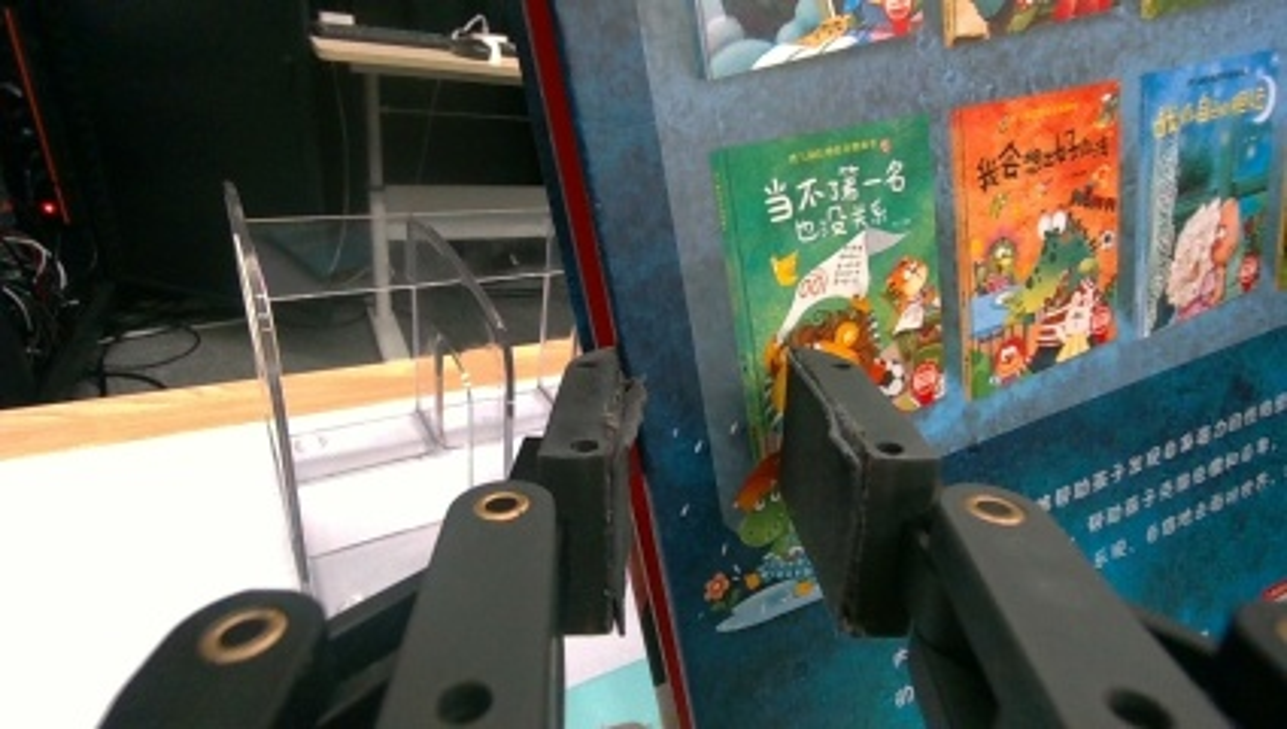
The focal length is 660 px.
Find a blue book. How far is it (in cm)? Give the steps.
Pixel: (1206, 198)
Opposite edges: (1203, 313), (1211, 61)
Span in pixels = √((1211 - 1203)² + (313 - 61)²) = 252 px
Physical span ≈ 5.7 cm
Depth = focal length × physical span / span in pixels = 660 × 5.7 / 252 = 14.9 cm
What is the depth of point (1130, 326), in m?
0.15
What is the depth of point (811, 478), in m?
0.09
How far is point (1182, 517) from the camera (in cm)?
16.8
